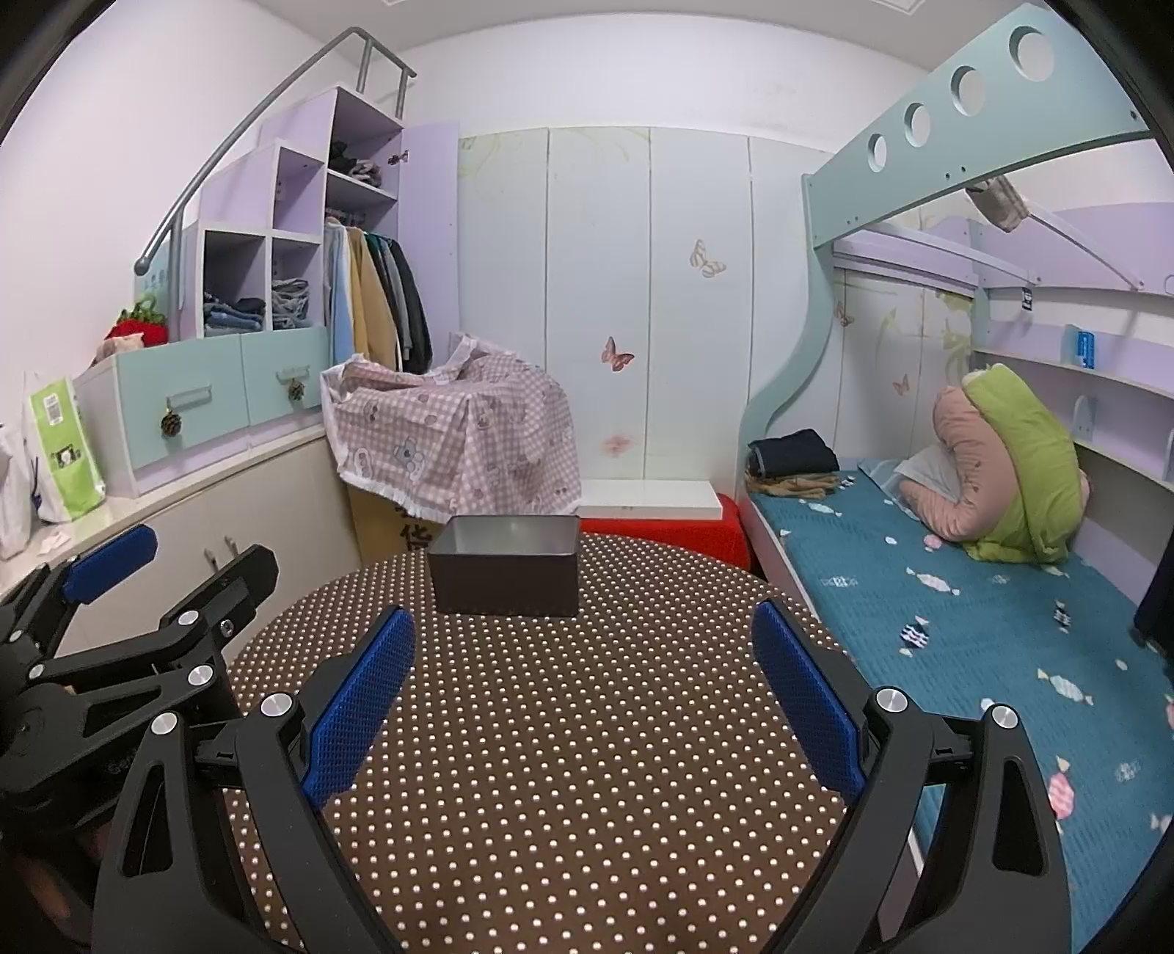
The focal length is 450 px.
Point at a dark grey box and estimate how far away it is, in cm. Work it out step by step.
Pixel: (486, 564)
Opposite edges: (429, 564), (577, 566)
Size in pixels = √((577 - 429)² + (566 - 564)²) = 148 px
Real size ≈ 14.2 cm
Distance = focal length × real size / size in pixels = 450 × 14.2 / 148 = 43.2 cm
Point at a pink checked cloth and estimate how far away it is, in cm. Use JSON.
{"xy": [475, 435], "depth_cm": 107.0}
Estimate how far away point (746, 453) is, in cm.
171.2
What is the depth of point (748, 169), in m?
1.379
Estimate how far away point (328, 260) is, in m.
1.156
